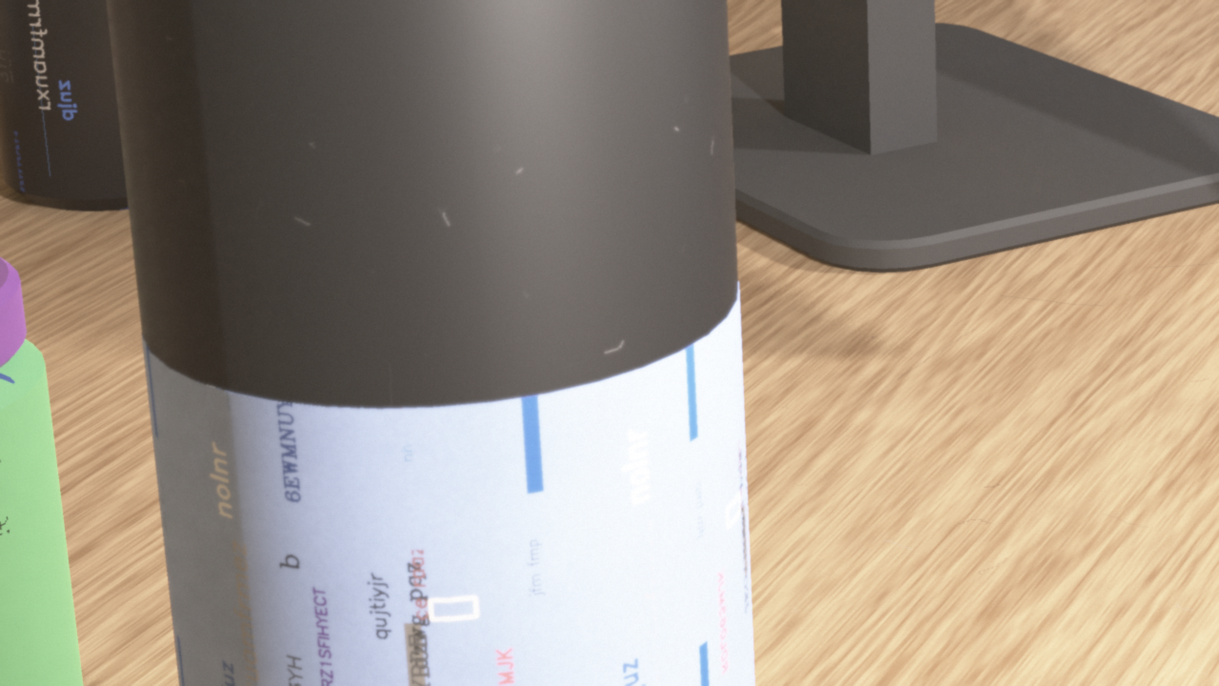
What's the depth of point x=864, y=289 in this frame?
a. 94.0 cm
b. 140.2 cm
a
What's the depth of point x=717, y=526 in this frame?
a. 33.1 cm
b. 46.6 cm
b
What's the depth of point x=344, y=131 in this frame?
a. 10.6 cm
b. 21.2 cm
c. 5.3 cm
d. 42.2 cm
d
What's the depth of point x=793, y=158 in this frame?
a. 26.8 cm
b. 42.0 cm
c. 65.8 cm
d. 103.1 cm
d
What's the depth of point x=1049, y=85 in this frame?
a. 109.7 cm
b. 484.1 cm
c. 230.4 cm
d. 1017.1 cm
a
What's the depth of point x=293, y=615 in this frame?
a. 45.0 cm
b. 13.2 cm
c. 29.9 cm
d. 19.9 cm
a
